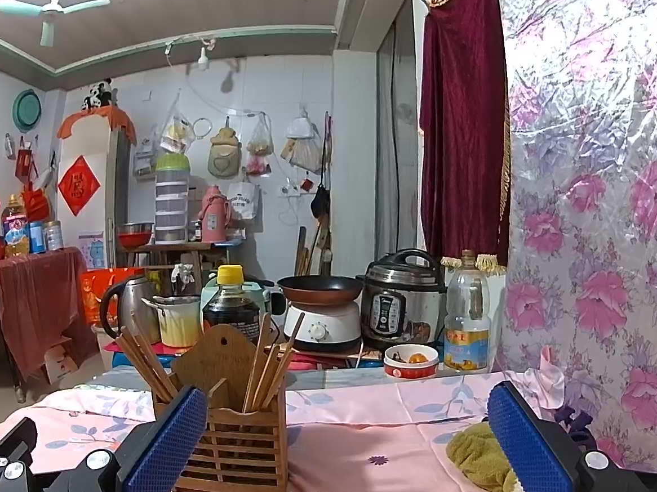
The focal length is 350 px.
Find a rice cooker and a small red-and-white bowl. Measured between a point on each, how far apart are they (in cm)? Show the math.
Rice cooker: at (402, 293), depth ≈ 95.3 cm
Small red-and-white bowl: at (395, 369), depth ≈ 69.4 cm
Difference across the image ≈ 16.2 cm
Depth difference = 95.3 - 69.4 = 25.9 cm
Total distance = √(difference across the image² + depth difference²) = √(16.2² + 25.9²) = 30.5 cm
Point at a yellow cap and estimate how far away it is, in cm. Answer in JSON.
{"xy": [229, 272], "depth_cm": 41.3}
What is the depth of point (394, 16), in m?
1.582
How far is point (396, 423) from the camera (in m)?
0.528
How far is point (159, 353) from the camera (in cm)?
92.7
